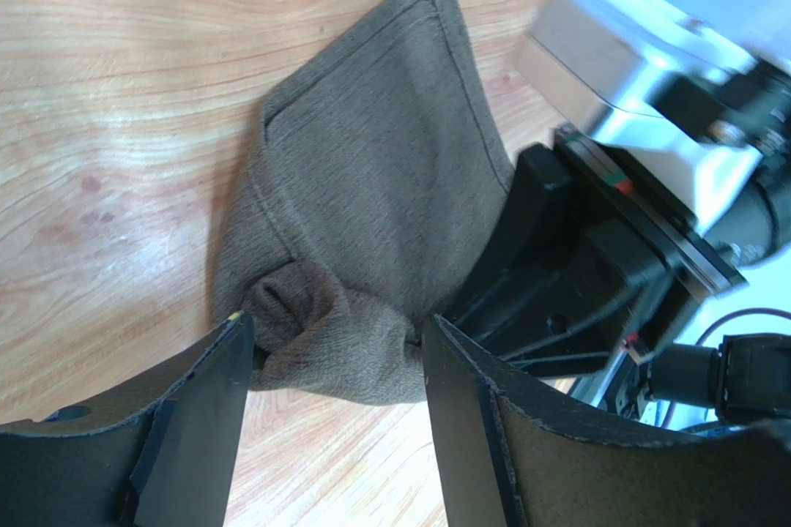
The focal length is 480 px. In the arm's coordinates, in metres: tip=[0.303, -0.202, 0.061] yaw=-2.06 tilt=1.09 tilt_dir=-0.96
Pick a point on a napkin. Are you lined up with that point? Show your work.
Napkin: at (333, 330)
Going straight down, the gripper lands at: (249, 318)
Gap right in the image ≈ 0.020 m
Gap up in the image ≈ -0.003 m
Image right, in the arm's axes = (cos(yaw), sin(yaw)) = (cos(-2.06), sin(-2.06)) = (-0.470, -0.883)
Image up, in the arm's axes = (-sin(yaw), cos(yaw)) = (0.883, -0.470)
Move = gap right × image right + gap up × image up = 0.020 × (-0.470, -0.883) + (-0.003) × (0.883, -0.470) = (-0.012, -0.016) m
Target = tip + move = (0.303, -0.202) + (-0.012, -0.016) = (0.291, -0.218) m
Length of the move = √((-0.012)² + (-0.016)²) = 0.02000 m
Lined up (within 0.02 m)? 0.02000 ≥ 0.02, so no
